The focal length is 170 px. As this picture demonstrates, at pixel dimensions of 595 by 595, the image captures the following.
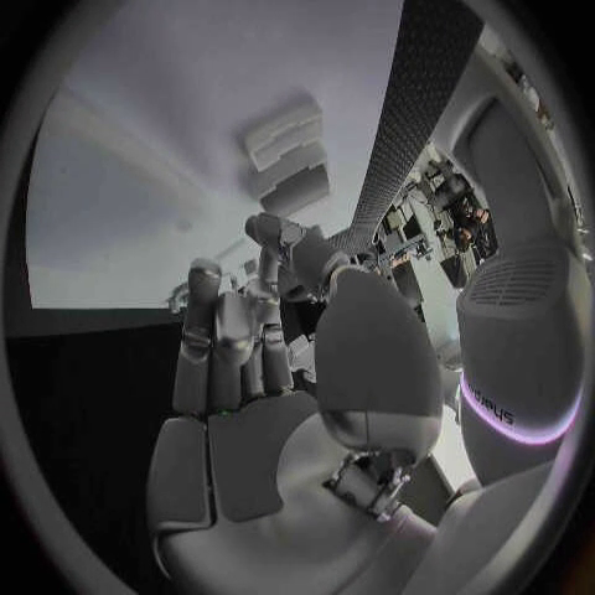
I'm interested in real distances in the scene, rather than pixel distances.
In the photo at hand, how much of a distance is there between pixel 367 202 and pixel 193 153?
0.943 feet

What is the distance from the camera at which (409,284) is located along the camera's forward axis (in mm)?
1166

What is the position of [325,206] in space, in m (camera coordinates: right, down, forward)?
(0.045, -0.102, 0.220)

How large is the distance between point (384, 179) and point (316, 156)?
17.5 centimetres

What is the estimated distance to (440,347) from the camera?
284.3 centimetres

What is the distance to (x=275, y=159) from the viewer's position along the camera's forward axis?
0.358 ft

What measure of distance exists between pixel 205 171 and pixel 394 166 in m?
0.247

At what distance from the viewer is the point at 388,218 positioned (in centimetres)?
114.0

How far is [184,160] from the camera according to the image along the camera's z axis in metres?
0.084

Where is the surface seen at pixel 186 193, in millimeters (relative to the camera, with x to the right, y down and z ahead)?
(-86, -67, 109)

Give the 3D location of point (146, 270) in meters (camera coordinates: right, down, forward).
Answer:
(-0.176, -0.025, 0.154)

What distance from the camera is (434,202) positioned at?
1497 millimetres

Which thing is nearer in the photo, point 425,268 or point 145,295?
point 145,295

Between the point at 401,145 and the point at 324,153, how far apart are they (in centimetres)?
13.3

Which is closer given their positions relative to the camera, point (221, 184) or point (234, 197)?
point (221, 184)

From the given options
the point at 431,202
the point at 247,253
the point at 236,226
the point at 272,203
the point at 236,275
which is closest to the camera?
the point at 272,203

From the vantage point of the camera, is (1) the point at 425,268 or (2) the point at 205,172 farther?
(1) the point at 425,268

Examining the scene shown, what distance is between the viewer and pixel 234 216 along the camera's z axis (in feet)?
0.536

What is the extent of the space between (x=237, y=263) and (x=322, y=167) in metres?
0.187

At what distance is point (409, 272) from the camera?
1.177 metres

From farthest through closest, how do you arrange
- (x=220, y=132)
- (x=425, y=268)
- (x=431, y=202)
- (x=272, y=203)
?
(x=425, y=268), (x=431, y=202), (x=272, y=203), (x=220, y=132)

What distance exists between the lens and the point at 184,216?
126 mm

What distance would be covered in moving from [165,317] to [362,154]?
43.7cm
